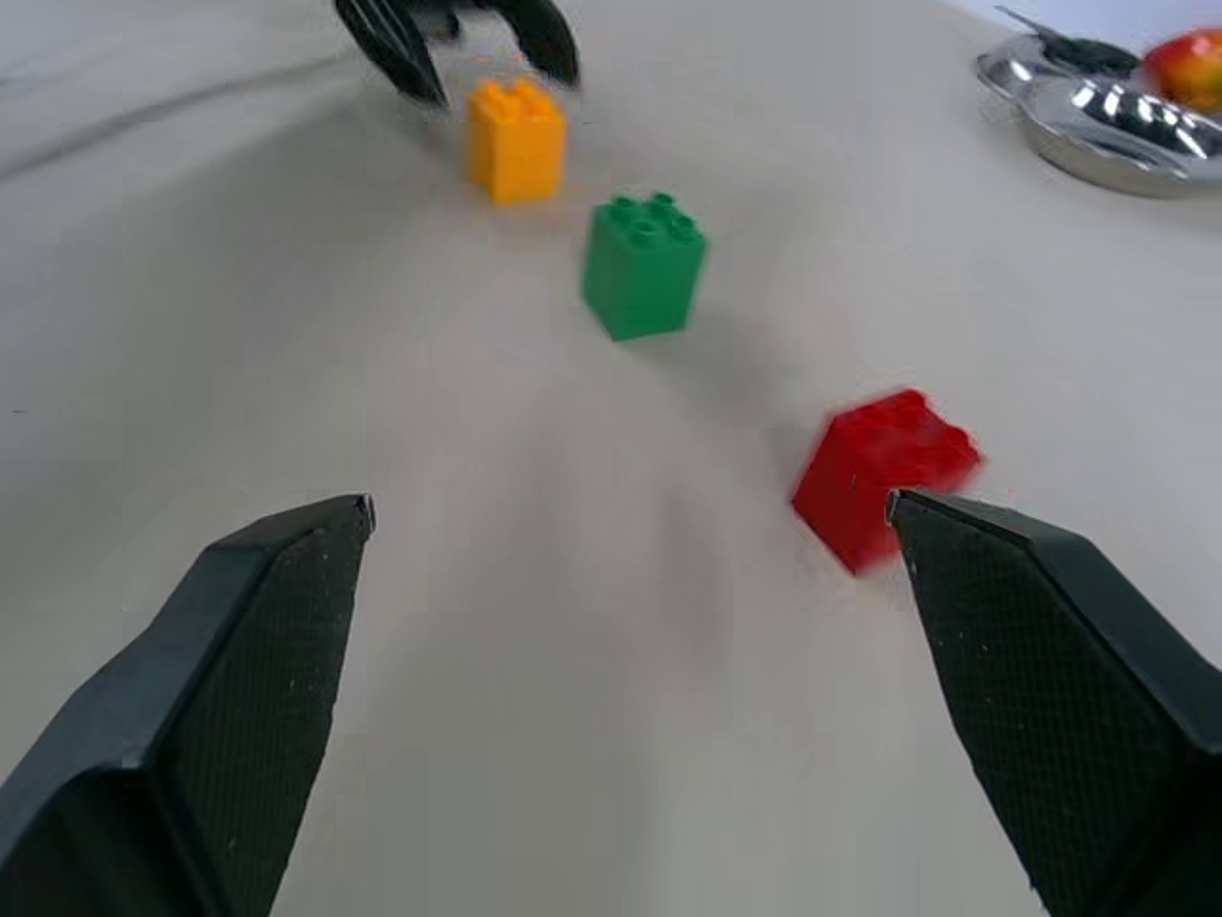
Could a parallel gripper set to 0.071 m close around the green cube @ (x=646, y=247)? Format: JSON
Answer: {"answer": true}
Now determine: the orange cube @ (x=516, y=119) or the green cube @ (x=646, y=247), which is farther from the camera? Format: JSON
Answer: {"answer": "orange cube"}
Grasp planning: width of the orange cube @ (x=516, y=119) (meters)? Format: JSON
Answer: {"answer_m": 0.040}
Estimate the distance between the camera and the red cube @ (x=888, y=444). Report lengths in meters. Format: JSON
Answer: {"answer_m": 0.200}
